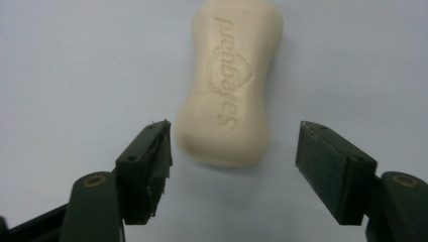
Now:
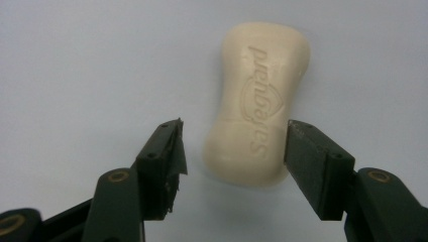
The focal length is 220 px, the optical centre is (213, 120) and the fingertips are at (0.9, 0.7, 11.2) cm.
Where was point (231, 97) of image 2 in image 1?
[198, 69]
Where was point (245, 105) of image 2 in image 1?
[212, 76]
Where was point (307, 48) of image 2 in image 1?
[278, 17]
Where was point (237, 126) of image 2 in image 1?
[204, 99]
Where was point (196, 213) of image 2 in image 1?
[174, 200]
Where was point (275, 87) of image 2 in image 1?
[242, 56]
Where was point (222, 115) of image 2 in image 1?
[190, 89]
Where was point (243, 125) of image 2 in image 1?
[210, 97]
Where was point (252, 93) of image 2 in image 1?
[219, 63]
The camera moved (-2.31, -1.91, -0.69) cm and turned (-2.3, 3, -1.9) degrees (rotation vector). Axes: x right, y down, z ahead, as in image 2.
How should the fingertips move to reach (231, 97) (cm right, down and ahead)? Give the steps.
Match in image 1: (198, 69)
Lens distortion: small
Without the rotation = (198, 69) rotated by (2.3, -3, 1.9) degrees = (188, 59)
Disparity in x = 188 - 231 = -43 px
Pixels from centre = 188 - 213 = -25 px
Depth = (focal length * move right - pixels from centre * move ahead) / disparity = (220 * (-2.31) - (-25) * (-0.69)) / (-43) = (-508.2 - 17.25) / (-43) = -525.45 / (-43) = 12.2 cm
Right of the camera = (x - centre x) * depth / focal length = (231 - 213) * 12.2 / 220 = 1.0 cm
Down from the camera = (y - centre y) * depth / focal length = (97 - 120) * 12.2 / 220 = -1.3 cm
Offset = (right, down, depth) - fingertips = (1.0, -1.3, 12.2) - (0.9, 0.7, 11.2) = (0.1, -2.0, 1.0) cm
Between the fingers? no
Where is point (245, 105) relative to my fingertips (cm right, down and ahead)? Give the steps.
Match in image 1: (212, 76)
Lens distortion: small
Without the rotation = (212, 76) rotated by (2.3, -3, 1.9) degrees = (202, 66)
Disparity in x = 202 - 245 = -43 px
Pixels from centre = 202 - 213 = -11 px
Depth = (focal length * move right - pixels from centre * move ahead) / disparity = (220 * (-2.31) - (-11) * (-0.69)) / (-43) = (-508.2 - 7.59) / (-43) = -515.79 / (-43) = 12.0 cm
Right of the camera = (x - centre x) * depth / focal length = (245 - 213) * 12.0 / 220 = 1.7 cm
Down from the camera = (y - centre y) * depth / focal length = (105 - 120) * 12.0 / 220 = -0.8 cm
Offset = (right, down, depth) - fingertips = (1.7, -0.8, 12.0) - (0.9, 0.7, 11.2) = (0.8, -1.5, 0.8) cm
Between the fingers? maybe
